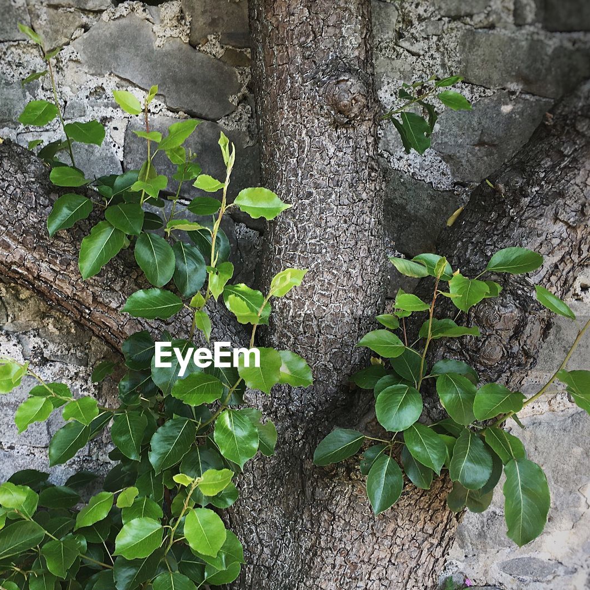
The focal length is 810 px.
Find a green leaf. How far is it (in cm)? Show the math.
Pixel: (524, 501)
Edge pixels: (524, 458), (526, 543)
Apparent size = √((526 - 524)² + (543 - 458)²) = 85 px
True size ≈ 7.5 cm
Depth = focal length · true size / apparent size = 810 · 7.5 / 85 = 71.5 cm
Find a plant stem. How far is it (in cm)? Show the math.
Pixel: (428, 334)
Edge pixels: (418, 389), (438, 276)
Apparent size = √((438 - 418)² + (389 - 276)²) = 115 px
True size ≈ 10.5 cm
Depth = focal length · true size / apparent size = 810 · 10.5 / 115 = 74.0 cm
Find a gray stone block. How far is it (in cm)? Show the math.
Pixel: (159, 66)
Edge pixels: (82, 35), (234, 104)
Apparent size = √((234 - 82)² + (104 - 35)²) = 167 px
True size ≈ 18.9 cm
Depth = focal length · true size / apparent size = 810 · 18.9 / 167 = 91.7 cm
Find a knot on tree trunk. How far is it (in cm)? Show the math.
Pixel: (344, 91)
Edge pixels: (334, 57), (352, 122)
Apparent size = √((352 - 334)² + (122 - 57)²) = 67 px
True size ≈ 6.7 cm
Depth = focal length · true size / apparent size = 810 · 6.7 / 67 = 81.0 cm
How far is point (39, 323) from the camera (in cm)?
94.2
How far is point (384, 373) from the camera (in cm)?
78.5
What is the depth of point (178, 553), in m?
0.777
